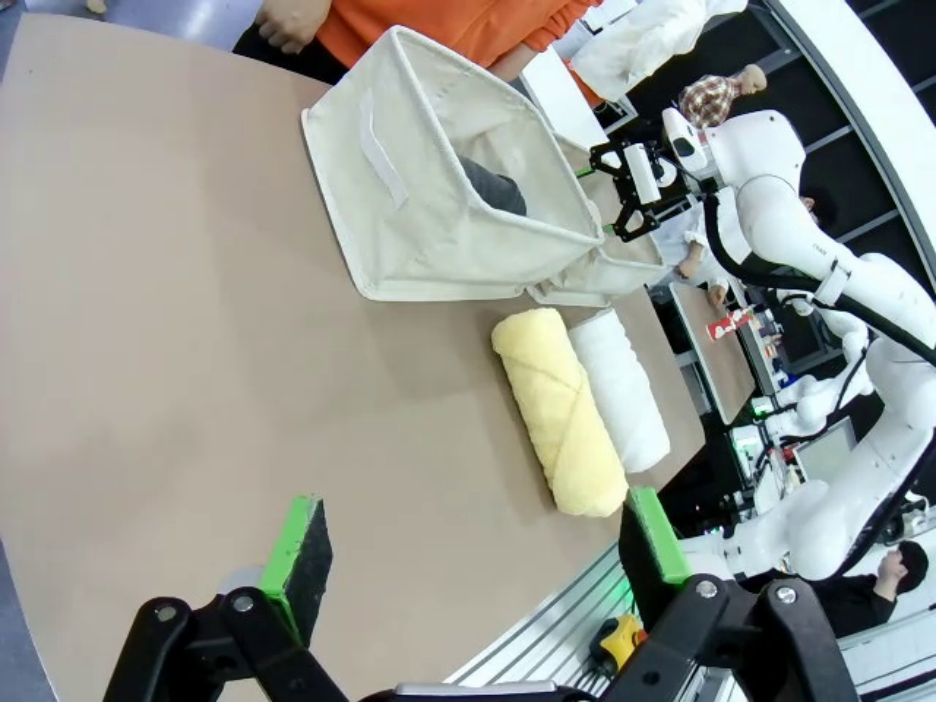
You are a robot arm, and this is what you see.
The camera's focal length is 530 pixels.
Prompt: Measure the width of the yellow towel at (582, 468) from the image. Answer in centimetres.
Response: 7.1 centimetres

